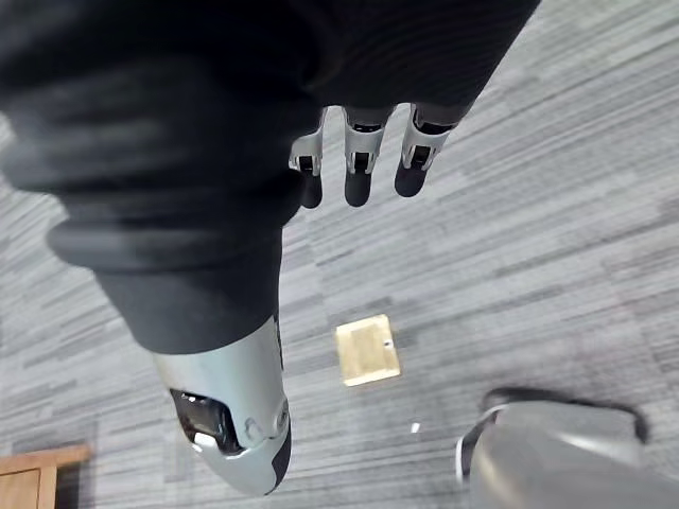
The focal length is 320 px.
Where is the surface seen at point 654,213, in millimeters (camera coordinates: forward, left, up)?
(485, -499, 82)

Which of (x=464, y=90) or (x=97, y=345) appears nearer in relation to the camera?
(x=464, y=90)

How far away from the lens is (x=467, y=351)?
542mm

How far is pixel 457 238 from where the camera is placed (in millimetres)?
602

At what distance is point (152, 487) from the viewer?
2.547 feet

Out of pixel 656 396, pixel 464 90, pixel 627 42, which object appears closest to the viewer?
pixel 464 90

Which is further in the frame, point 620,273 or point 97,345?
point 97,345

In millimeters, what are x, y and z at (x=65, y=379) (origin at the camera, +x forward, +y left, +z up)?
(1081, 905, -384)

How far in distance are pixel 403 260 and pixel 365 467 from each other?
15.03 inches

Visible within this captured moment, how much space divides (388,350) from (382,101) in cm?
57.1

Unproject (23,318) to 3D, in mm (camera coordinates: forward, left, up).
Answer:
(1370, 1332, -226)

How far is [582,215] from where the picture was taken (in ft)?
1.722

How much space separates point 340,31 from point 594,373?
59.5 centimetres

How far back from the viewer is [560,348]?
48.9 cm

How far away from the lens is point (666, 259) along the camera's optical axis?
464 millimetres

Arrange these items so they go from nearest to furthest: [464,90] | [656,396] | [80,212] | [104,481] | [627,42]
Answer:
[80,212] < [464,90] < [656,396] < [627,42] < [104,481]

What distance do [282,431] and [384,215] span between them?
0.640m

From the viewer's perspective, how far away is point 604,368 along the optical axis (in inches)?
18.09

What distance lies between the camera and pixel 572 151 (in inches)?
22.03

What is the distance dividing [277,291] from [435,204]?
24.64 inches

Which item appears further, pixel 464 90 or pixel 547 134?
pixel 547 134

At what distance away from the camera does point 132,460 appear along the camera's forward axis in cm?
83.0

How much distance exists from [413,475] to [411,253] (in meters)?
0.385
